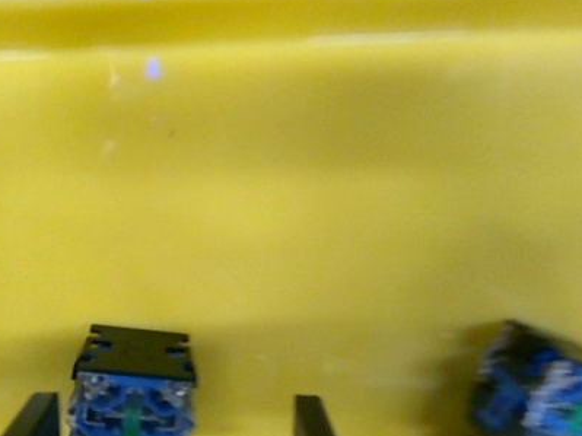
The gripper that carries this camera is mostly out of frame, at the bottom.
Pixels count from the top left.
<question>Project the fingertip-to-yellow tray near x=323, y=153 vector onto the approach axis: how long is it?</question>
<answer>~2.1 centimetres</answer>
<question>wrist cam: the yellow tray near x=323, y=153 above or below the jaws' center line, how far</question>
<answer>up 7.7 centimetres</answer>
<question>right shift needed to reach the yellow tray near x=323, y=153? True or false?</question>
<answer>true</answer>
